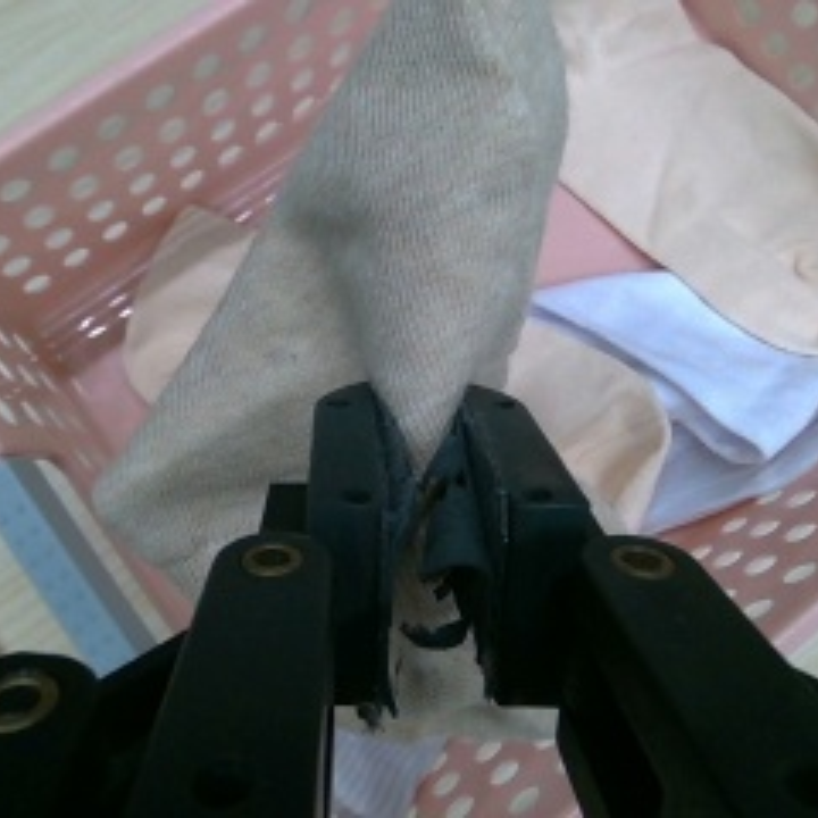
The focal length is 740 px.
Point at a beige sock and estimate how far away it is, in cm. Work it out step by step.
Location: (703, 161)
Edges: (649, 249), (782, 98)
Apparent size = √((782 - 649)² + (249 - 98)²) = 201 px
True size ≈ 7.5 cm
Distance = focal length × true size / apparent size = 740 × 7.5 / 201 = 27.6 cm
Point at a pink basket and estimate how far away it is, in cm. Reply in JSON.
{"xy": [8, 253], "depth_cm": 21.1}
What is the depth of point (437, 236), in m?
0.092
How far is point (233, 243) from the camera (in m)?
0.249
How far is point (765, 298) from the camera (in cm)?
25.8
